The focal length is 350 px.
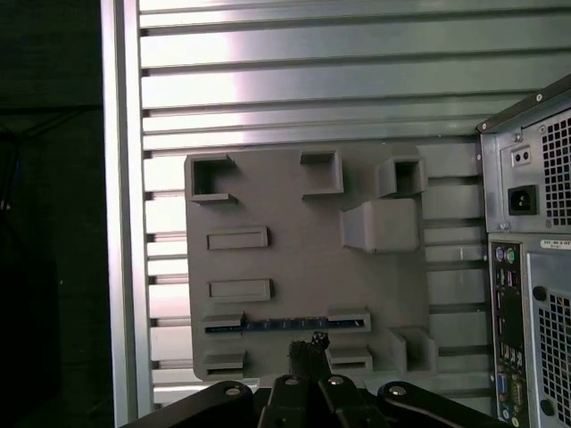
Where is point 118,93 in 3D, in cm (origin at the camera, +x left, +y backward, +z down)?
(16.2, -33.9, -12.1)

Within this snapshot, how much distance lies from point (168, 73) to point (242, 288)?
218 millimetres

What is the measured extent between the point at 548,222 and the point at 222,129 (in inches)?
11.09

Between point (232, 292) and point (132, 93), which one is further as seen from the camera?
point (132, 93)

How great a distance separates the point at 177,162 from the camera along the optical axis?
13.19 inches

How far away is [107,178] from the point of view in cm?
33.5

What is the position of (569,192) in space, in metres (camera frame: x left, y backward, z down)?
(-0.198, -0.243, -0.018)

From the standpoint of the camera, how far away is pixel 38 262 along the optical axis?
1152 mm

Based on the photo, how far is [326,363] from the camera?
0.468 feet

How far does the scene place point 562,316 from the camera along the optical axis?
0.780 ft

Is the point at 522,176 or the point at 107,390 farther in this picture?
the point at 107,390

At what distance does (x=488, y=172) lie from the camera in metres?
0.322

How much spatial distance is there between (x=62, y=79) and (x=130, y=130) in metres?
1.162

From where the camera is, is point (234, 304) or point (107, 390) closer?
point (234, 304)

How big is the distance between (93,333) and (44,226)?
387 mm

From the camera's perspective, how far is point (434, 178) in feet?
1.091

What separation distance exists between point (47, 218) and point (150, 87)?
1.059m

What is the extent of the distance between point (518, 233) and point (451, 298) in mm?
84

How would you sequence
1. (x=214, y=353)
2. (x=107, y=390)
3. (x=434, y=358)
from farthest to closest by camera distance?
(x=107, y=390), (x=214, y=353), (x=434, y=358)

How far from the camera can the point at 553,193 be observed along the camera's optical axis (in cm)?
25.4

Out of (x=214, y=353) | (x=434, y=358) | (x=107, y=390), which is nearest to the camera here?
(x=434, y=358)

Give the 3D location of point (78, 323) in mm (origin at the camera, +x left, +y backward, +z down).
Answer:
(676, -1143, 345)

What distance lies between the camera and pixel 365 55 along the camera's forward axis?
13.23 inches
